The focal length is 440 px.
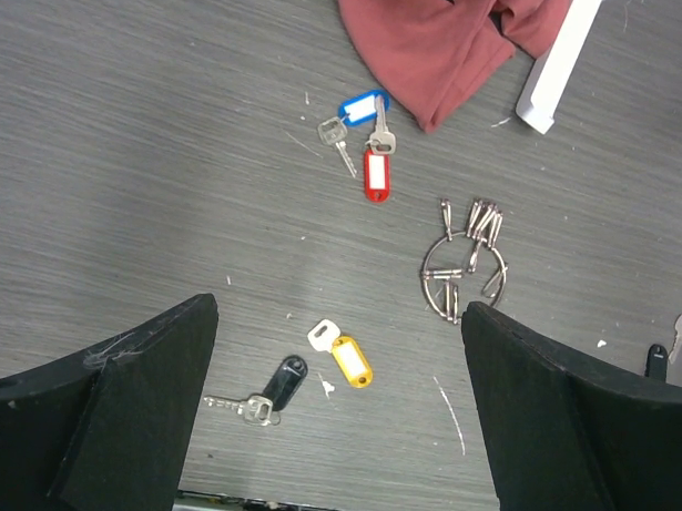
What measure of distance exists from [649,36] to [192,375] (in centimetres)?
56.3

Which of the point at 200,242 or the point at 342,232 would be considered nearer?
the point at 200,242

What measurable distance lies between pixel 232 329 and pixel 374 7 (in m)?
0.294

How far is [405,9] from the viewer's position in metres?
0.369

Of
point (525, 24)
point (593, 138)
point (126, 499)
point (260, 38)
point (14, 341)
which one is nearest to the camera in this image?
point (126, 499)

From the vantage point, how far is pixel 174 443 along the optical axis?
0.113 meters

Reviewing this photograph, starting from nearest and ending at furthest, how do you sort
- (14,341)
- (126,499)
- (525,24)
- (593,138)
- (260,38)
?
(126,499) < (14,341) < (260,38) < (525,24) < (593,138)

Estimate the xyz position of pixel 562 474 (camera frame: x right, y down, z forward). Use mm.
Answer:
(42, 42, 81)

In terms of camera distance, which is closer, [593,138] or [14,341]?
[14,341]

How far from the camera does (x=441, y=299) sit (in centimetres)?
39.2

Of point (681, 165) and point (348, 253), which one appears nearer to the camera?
point (348, 253)

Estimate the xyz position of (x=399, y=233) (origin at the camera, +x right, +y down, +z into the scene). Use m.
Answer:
(0.052, -0.020, 0.385)

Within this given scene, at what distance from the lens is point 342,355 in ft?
1.192

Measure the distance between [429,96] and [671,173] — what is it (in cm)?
29.6

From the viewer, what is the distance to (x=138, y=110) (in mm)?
340

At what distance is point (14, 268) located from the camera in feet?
1.044

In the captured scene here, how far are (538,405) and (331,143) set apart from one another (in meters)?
0.313

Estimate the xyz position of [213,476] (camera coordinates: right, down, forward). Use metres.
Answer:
(-0.101, 0.175, 0.344)

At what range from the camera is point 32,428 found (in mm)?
61

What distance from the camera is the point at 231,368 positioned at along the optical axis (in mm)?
349

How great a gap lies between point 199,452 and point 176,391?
267mm

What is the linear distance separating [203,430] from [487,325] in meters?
0.292

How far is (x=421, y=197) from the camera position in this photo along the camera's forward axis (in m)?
0.390
